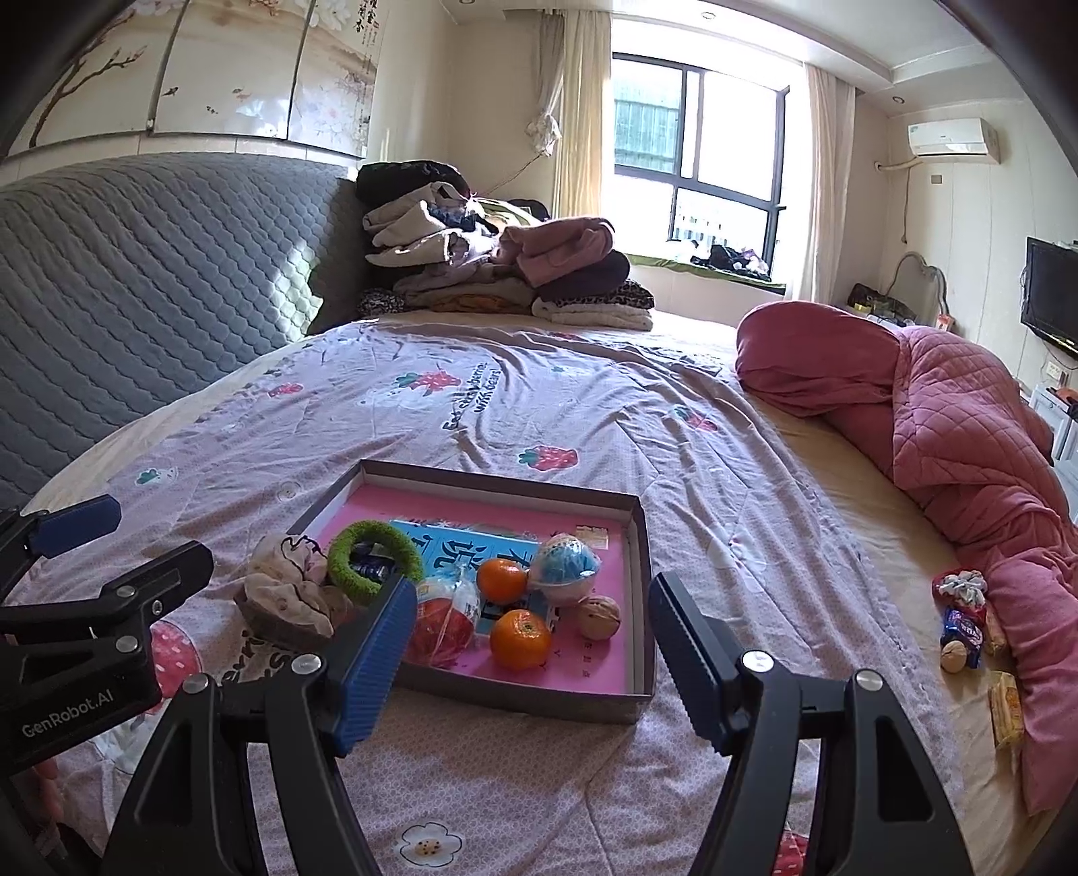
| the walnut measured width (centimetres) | 3 |
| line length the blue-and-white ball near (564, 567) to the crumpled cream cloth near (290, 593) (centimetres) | 19 |
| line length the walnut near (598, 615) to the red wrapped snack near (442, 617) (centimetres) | 11 |
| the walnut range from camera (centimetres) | 27 |
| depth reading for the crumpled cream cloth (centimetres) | 23 |
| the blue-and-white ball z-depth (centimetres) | 28 |
